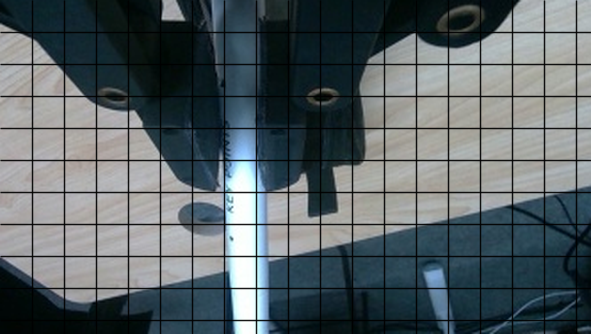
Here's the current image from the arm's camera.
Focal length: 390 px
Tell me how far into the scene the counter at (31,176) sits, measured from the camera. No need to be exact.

Roughly 33 cm

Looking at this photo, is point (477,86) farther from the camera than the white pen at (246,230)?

Yes

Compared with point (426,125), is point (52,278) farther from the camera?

Yes

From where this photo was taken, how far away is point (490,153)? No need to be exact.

Roughly 32 cm

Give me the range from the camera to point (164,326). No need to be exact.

Roughly 176 cm

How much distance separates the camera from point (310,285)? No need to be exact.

Roughly 152 cm

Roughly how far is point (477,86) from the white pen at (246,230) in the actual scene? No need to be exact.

Roughly 23 cm

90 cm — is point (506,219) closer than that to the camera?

No

